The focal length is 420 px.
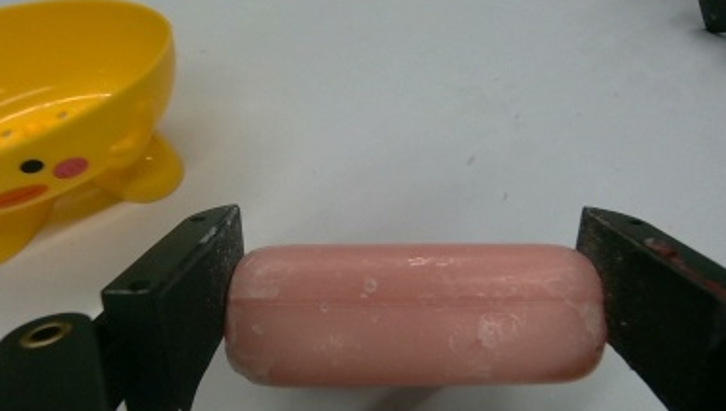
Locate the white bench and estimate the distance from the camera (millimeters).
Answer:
(440, 98), 203 millimeters

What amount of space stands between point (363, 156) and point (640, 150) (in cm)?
12.4

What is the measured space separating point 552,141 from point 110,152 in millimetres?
178

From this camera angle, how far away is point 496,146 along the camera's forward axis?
7.37 inches

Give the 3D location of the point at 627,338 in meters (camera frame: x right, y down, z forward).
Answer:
(0.050, 0.025, 0.078)

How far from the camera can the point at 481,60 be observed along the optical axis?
0.218 metres

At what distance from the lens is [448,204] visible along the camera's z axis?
17.1 cm

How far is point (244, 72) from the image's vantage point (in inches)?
8.48

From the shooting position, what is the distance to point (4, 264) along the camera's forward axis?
0.525 feet

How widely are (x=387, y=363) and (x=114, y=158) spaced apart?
118mm

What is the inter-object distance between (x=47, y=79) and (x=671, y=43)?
302 millimetres

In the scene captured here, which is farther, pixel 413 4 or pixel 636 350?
pixel 413 4

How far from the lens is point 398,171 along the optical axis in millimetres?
180

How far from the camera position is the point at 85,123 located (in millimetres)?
125

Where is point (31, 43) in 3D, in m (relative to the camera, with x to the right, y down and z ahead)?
(-0.126, -0.062, 0.158)

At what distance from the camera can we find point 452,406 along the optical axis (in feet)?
0.430

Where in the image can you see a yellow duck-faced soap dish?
[45, 118]

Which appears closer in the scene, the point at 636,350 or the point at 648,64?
the point at 636,350

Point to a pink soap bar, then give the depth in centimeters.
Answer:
[415, 314], 7.6 centimeters

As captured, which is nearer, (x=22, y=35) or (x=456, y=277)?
(x=456, y=277)
